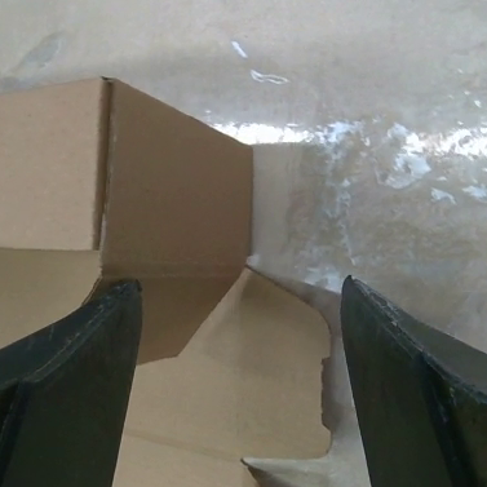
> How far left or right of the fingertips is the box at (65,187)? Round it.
5 centimetres left
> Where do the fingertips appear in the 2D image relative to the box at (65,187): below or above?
below
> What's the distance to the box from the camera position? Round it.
approximately 14 centimetres
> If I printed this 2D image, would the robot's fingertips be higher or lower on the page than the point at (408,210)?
lower
